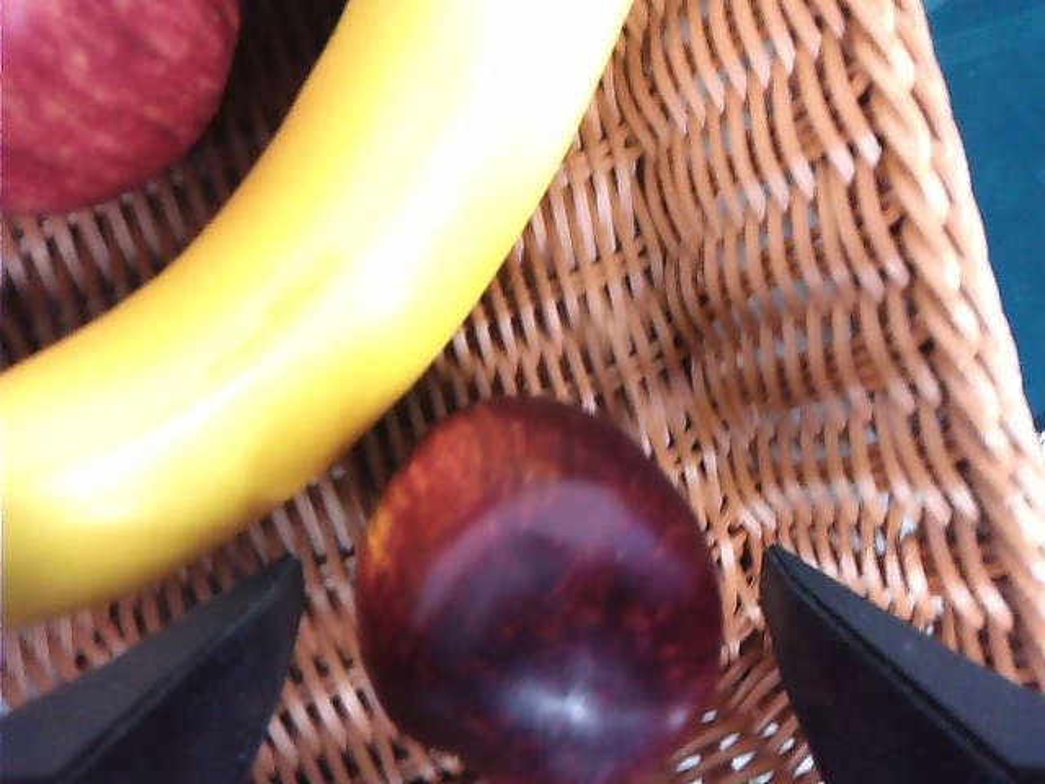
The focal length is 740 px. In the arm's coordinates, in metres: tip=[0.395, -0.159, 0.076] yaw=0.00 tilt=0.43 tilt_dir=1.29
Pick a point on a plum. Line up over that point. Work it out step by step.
Plum: at (542, 593)
Spot straight below the gripper: (540, 571)
Offset right in the image: about -0.003 m
Offset up in the image: about 0.002 m
Image right, in the arm's axes = (cos(yaw), sin(yaw)) = (cos(0.00), sin(0.00)) = (1.000, 0.000)
Image up, in the arm's axes = (-sin(yaw), cos(yaw)) = (0.000, 1.000)
Move = offset right * image right + offset up * image up = -0.003 * (1.000, 0.000) + 0.002 * (0.000, 1.000) = (-0.003, 0.002) m
Goal = tip + move = (0.395, -0.159) + (-0.003, 0.002) = (0.392, -0.157) m
Distance to move = sqrt((-0.003)^2 + 0.002^2) = 0.004 m
Already lined up (within 0.02 m)? 0.004 < 0.02, so yes
